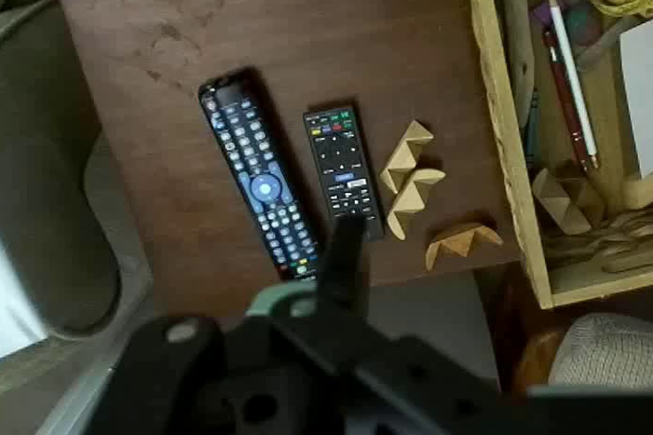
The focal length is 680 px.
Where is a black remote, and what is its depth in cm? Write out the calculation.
Pixel: (233, 104)
Endpoints: (239, 189), (289, 166)
Size in pixels = √((289 − 239)² + (189 − 166)²) = 55 px
True size ≈ 5.0 cm
Depth = focal length × true size / size in pixels = 680 × 5.0 / 55 = 61.8 cm
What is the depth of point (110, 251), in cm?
69.4
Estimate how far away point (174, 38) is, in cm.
59.6
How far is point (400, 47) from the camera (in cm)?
60.2
